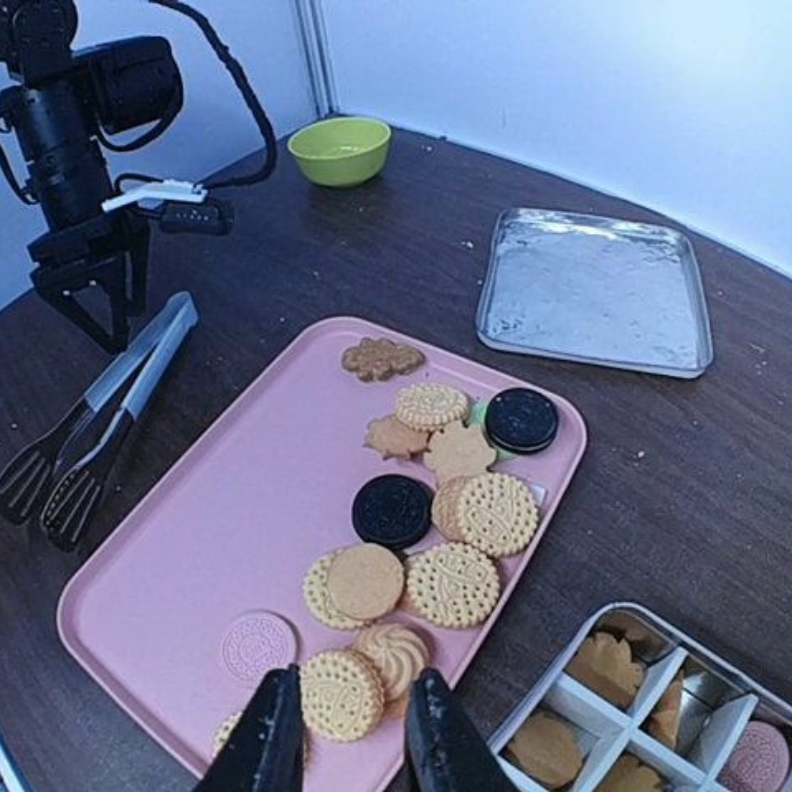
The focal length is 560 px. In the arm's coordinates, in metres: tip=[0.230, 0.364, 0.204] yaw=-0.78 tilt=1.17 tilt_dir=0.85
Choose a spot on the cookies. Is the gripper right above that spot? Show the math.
Cookies: at (462, 513)
Spot straight below the gripper: (407, 768)
Gap right in the picture ≈ 0.038 m
Gap up in the picture ≈ 0.129 m
Picture right, in the arm's axes = (cos(yaw), sin(yaw)) = (cos(-0.78), sin(-0.78)) = (0.711, -0.703)
Picture up, in the arm's axes = (-sin(yaw), cos(yaw)) = (0.703, 0.711)
Move = gap right × picture right + gap up × picture up = 0.038 × (0.711, -0.703) + 0.129 × (0.703, 0.711) = (0.118, 0.065) m
Goal = tip + move = (0.230, 0.364) + (0.118, 0.065) = (0.348, 0.429) m
Length of the move = √(0.118² + 0.065²) = 0.135 m
Lined up (within 0.02 m)? 0.135 ≥ 0.02, so no
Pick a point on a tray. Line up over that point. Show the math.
Tray: at (205, 546)
Spot straight below the gripper: (407, 768)
Gap right in the picture ≈ -0.115 m
Gap up in the picture ≈ 0.130 m
Picture right, in the arm's axes = (cos(yaw), sin(yaw)) = (cos(-0.78), sin(-0.78)) = (0.711, -0.703)
Picture up, in the arm's axes = (-sin(yaw), cos(yaw)) = (0.703, 0.711)
Move = gap right × picture right + gap up × picture up = -0.115 × (0.711, -0.703) + 0.130 × (0.703, 0.711) = (0.010, 0.173) m
Goal = tip + move = (0.230, 0.364) + (0.010, 0.173) = (0.240, 0.537) m
Length of the move = √(0.010² + 0.173²) = 0.173 m
Lined up already (within 0.02 m)? 0.173 ≥ 0.02, so no
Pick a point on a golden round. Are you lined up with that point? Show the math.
Golden round: at (339, 702)
Spot straight below the gripper: (407, 768)
Gap right in the picture ≈ -0.030 m
Gap up in the picture ≈ 0.031 m
Picture right, in the arm's axes = (cos(yaw), sin(yaw)) = (cos(-0.78), sin(-0.78)) = (0.711, -0.703)
Picture up, in the arm's axes = (-sin(yaw), cos(yaw)) = (0.703, 0.711)
Move = gap right × picture right + gap up × picture up = -0.030 × (0.711, -0.703) + 0.031 × (0.703, 0.711) = (0.000, 0.043) m
Goal = tip + move = (0.230, 0.364) + (0.000, 0.043) = (0.230, 0.407) m
Length of the move = √(0.000² + 0.043²) = 0.043 m
Lined up (within 0.02 m)? 0.043 ≥ 0.02, so no
